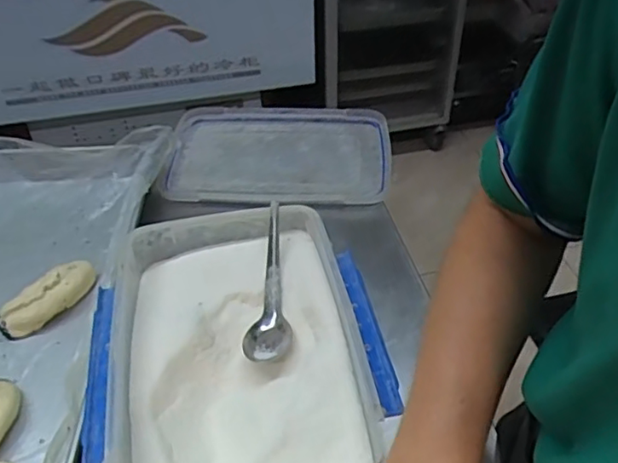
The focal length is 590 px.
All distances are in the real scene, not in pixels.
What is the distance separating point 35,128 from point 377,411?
2284 mm

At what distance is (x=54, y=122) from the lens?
92.81 inches

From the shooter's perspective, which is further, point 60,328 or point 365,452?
point 60,328

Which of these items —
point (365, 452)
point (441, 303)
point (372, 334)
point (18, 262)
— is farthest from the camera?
point (18, 262)

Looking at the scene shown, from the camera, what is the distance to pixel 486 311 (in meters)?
0.392

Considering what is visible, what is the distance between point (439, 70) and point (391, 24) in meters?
0.248

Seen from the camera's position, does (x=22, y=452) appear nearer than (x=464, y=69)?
Yes

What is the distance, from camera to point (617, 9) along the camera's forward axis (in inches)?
10.00

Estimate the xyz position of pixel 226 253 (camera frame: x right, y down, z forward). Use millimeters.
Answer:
(-89, 24, 639)

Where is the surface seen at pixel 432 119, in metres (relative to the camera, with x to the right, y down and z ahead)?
(0.474, -0.430, 2.269)

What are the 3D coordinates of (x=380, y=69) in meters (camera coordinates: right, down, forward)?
(0.272, -0.618, 2.248)

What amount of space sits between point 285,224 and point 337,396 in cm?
20.9

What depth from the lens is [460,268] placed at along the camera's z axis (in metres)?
0.415

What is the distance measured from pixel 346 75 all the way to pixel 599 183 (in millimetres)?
1937

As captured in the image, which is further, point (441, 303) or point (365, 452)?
point (365, 452)

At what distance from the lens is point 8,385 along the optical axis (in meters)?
0.568

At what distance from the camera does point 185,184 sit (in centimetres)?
82.0

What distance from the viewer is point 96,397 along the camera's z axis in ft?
1.639

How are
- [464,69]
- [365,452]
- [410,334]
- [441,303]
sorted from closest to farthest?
[441,303]
[365,452]
[410,334]
[464,69]

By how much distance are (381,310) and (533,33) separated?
2237 mm

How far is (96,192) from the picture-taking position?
81.4 cm

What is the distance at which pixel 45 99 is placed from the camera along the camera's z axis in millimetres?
2294

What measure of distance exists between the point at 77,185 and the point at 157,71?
1571 millimetres
